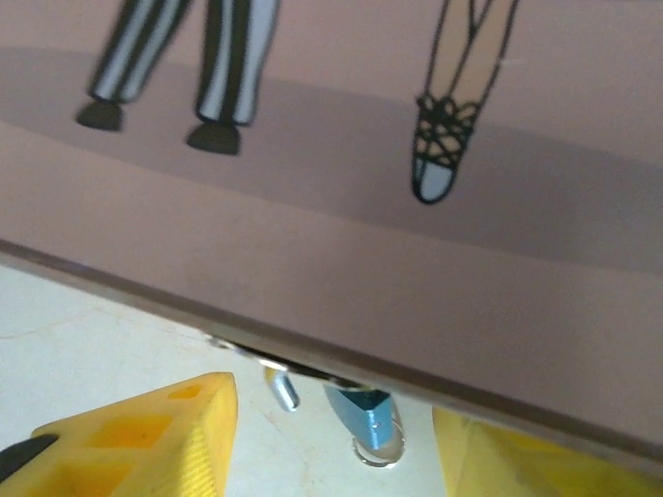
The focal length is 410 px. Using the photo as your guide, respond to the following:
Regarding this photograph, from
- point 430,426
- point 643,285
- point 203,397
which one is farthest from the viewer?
point 430,426

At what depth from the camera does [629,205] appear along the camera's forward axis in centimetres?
3.7

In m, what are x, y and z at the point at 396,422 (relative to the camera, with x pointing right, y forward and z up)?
(0.020, 0.120, -0.051)

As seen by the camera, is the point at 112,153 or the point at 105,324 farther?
the point at 105,324

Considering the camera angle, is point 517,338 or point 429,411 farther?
point 429,411

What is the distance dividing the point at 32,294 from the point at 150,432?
0.112 meters

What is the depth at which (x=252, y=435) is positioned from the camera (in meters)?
0.127

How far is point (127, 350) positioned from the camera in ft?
0.450

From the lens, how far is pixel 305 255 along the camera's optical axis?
0.138ft

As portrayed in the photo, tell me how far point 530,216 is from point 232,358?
11.2cm

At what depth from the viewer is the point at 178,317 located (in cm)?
4.4

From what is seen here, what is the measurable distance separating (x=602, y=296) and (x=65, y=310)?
0.160 m

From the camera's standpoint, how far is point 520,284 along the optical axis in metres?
0.038

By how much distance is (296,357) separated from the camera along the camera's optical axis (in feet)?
0.138

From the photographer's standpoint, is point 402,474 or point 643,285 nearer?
point 643,285

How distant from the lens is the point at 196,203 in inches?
1.76

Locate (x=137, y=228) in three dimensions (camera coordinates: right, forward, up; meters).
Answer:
(-0.022, 0.046, 0.002)

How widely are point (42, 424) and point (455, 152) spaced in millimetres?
167

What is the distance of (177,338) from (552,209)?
0.124 meters

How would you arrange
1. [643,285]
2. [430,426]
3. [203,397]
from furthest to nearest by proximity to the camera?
[430,426]
[203,397]
[643,285]

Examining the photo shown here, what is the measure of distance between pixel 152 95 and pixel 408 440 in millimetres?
112

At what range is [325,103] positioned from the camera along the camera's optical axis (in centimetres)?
4.3

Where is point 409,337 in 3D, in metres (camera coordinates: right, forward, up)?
(0.008, 0.040, -0.009)
